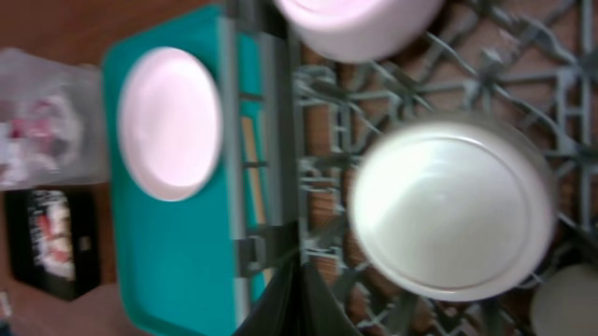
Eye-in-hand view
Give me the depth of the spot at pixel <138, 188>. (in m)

0.439 m

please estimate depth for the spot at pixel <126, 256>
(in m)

0.462 m

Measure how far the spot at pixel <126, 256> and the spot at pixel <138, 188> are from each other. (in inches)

4.5 in

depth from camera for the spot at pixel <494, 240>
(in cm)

13.5 cm

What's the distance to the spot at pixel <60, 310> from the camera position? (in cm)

60.0 cm

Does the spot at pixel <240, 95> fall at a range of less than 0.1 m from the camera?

no

